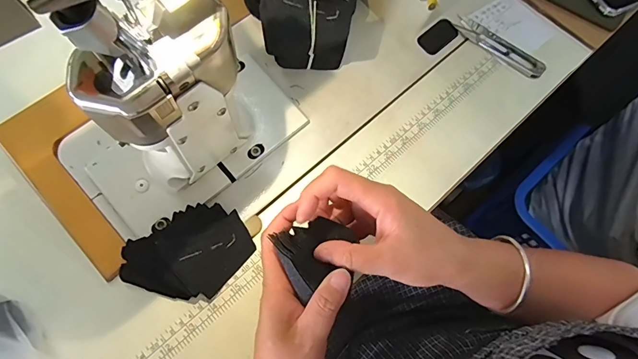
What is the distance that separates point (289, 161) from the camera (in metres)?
0.388

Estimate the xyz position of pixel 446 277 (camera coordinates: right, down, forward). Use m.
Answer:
(0.092, 0.071, 0.274)

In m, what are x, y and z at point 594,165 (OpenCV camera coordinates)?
(0.479, -0.025, 0.660)

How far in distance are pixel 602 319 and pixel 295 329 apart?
25.2 centimetres

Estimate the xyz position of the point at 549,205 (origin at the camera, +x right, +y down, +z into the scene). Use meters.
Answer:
(0.446, 0.050, 0.735)

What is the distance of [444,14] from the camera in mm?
456

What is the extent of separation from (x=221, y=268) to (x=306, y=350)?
12.2cm

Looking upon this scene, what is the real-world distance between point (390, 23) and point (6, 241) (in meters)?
0.448

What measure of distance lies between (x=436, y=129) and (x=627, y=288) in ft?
0.720

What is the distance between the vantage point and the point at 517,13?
1.516 feet

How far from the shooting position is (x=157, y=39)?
0.709ft

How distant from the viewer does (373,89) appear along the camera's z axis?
1.384ft

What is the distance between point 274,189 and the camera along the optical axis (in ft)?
1.245

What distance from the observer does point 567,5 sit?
45.7 cm

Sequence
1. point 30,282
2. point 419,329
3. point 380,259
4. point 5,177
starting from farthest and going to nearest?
point 419,329 > point 5,177 > point 30,282 > point 380,259

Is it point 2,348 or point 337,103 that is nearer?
point 2,348

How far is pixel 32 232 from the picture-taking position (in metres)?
0.357

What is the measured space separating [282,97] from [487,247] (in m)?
0.242

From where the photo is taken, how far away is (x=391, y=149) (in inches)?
15.73

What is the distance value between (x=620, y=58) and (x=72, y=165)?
2.745ft

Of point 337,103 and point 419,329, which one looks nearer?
point 337,103

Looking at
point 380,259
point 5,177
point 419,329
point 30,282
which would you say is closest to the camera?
point 380,259

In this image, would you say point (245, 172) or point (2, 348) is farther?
point (245, 172)
